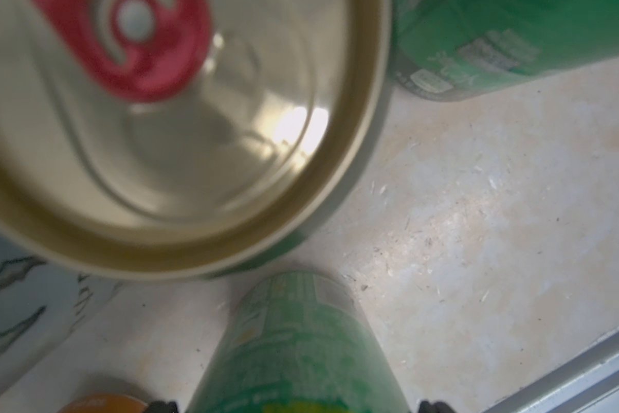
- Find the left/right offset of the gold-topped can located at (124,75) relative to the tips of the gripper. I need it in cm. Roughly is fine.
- Maybe 2 cm left.
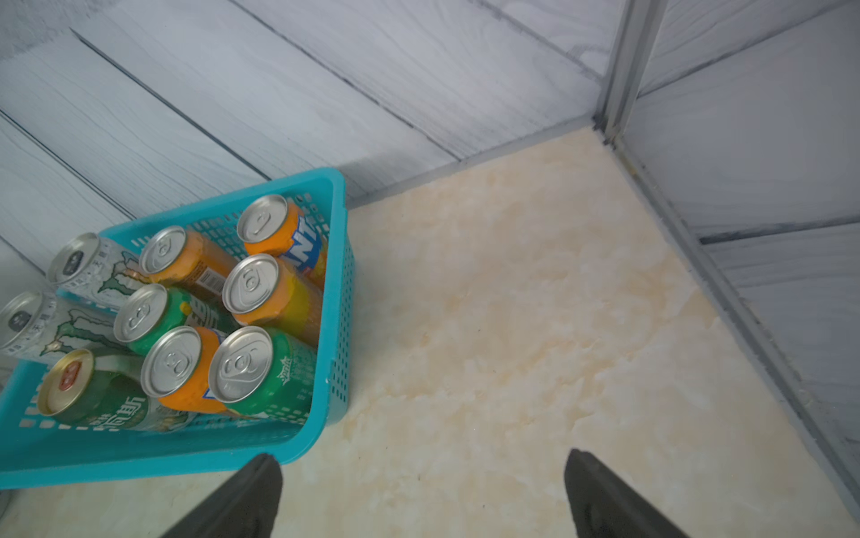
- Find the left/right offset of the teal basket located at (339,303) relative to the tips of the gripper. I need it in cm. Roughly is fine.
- Maybe 7 cm left.
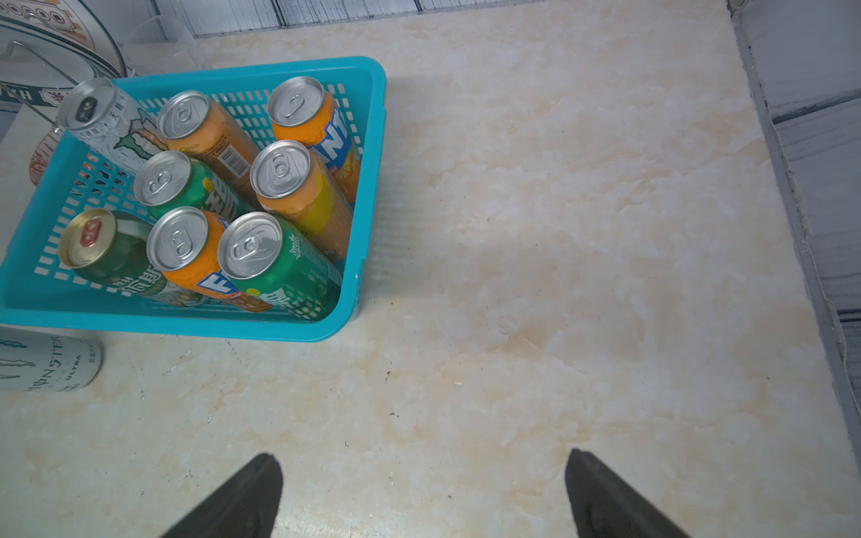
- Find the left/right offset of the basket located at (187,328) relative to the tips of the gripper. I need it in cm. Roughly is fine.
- Maybe 19 cm left.
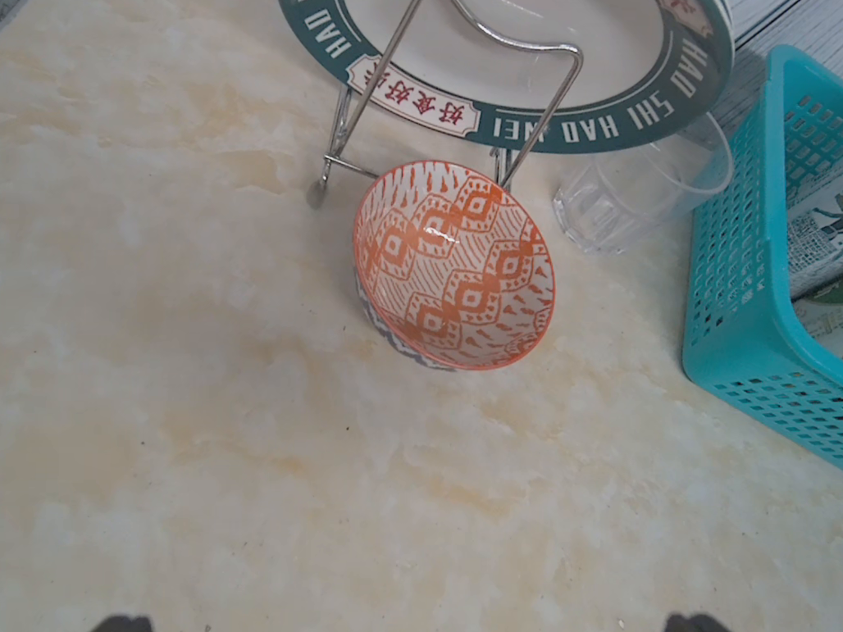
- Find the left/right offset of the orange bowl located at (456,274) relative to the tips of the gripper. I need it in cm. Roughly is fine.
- Maybe 4 cm right.
